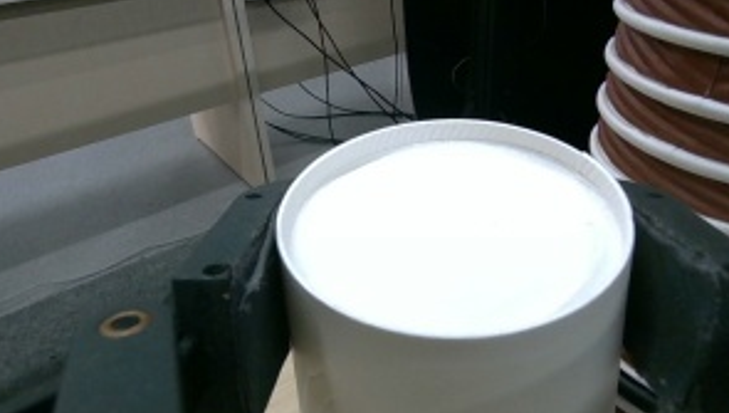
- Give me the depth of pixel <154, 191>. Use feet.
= 6.0
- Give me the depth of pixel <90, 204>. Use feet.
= 5.8
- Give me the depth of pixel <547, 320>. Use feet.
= 0.2
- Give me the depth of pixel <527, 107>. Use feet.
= 4.8
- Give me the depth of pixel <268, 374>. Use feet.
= 0.3
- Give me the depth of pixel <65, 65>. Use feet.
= 4.1
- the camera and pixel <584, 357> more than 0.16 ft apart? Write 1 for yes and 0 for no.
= 1
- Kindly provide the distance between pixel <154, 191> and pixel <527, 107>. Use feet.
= 4.0
